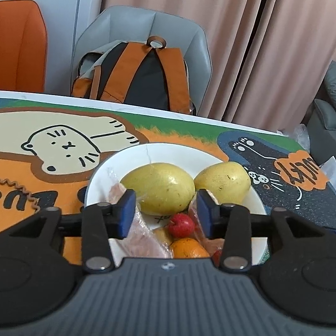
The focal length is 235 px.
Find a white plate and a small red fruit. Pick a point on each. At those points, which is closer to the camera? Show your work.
White plate: at (169, 151), depth: about 31.8 cm
Small red fruit: at (181, 221), depth: about 21.5 cm
Depths: 21.5 < 31.8
Answer: small red fruit
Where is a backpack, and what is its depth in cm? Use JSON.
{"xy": [135, 77], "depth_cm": 66.9}
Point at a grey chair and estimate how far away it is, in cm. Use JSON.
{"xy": [147, 23], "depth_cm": 77.4}
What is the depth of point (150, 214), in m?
0.237
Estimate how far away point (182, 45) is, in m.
0.759
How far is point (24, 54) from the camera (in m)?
0.763
